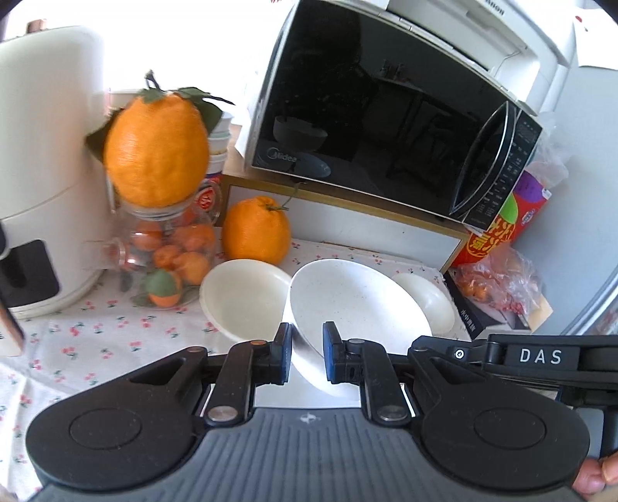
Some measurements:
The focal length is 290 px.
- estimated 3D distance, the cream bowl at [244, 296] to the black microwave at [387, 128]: 290 millimetres
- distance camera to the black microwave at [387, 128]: 360 millimetres
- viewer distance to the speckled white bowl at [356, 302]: 216 millimetres
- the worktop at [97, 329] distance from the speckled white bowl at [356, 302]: 268 millimetres
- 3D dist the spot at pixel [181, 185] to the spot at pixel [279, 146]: 175 millimetres
